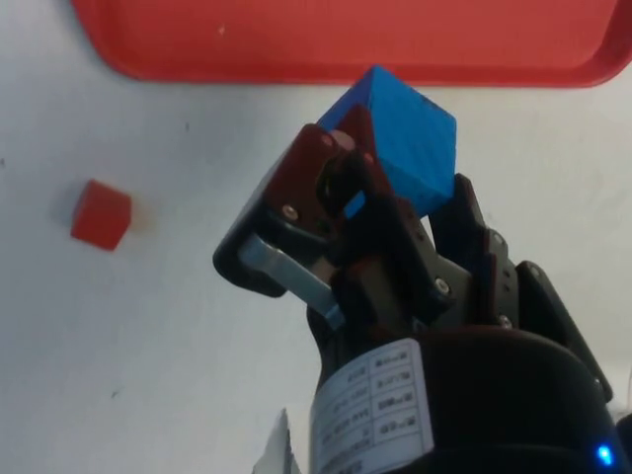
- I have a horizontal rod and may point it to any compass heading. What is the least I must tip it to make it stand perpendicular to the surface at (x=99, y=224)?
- approximately 80°
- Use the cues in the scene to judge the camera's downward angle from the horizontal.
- approximately 53°
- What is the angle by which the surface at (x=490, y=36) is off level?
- approximately 1°
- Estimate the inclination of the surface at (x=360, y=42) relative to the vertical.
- approximately 90°
